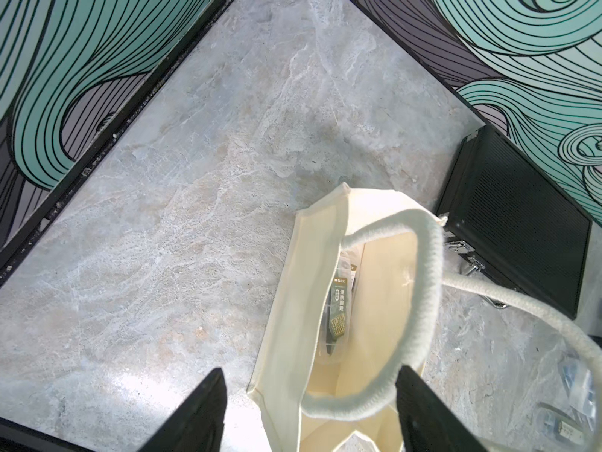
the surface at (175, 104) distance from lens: 37 centimetres
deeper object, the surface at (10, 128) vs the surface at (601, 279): the surface at (601, 279)
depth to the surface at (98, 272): 31 centimetres
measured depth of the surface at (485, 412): 41 centimetres
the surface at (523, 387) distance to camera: 44 centimetres
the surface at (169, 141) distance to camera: 35 centimetres
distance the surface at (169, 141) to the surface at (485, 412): 63 centimetres
